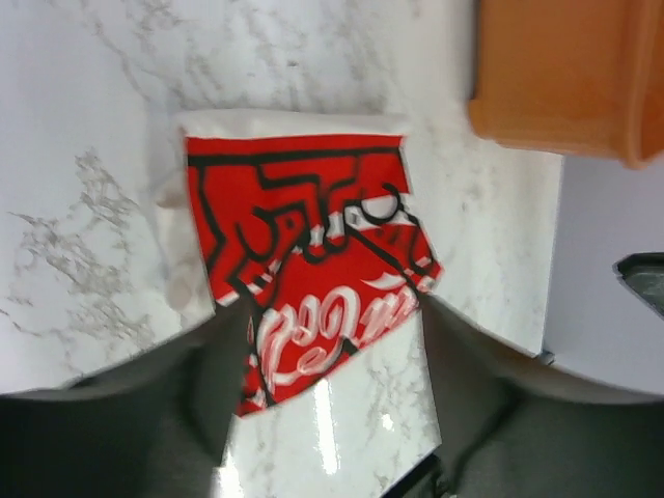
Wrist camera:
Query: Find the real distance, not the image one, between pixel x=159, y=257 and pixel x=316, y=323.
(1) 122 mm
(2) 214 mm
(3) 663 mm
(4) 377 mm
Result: 1
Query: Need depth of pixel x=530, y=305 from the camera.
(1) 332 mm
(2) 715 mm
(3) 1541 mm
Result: 2
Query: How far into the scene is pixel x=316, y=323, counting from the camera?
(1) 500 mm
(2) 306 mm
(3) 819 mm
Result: 2
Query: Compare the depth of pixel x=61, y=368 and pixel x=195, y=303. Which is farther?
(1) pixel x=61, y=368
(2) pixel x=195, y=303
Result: 2
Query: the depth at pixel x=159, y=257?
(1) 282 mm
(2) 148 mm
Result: 1
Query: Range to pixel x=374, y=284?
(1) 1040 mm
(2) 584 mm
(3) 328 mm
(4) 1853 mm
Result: 3
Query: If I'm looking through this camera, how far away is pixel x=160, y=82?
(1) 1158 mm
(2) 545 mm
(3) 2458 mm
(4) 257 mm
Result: 4
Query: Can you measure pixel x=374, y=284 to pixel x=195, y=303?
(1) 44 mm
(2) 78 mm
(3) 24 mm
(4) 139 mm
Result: 4
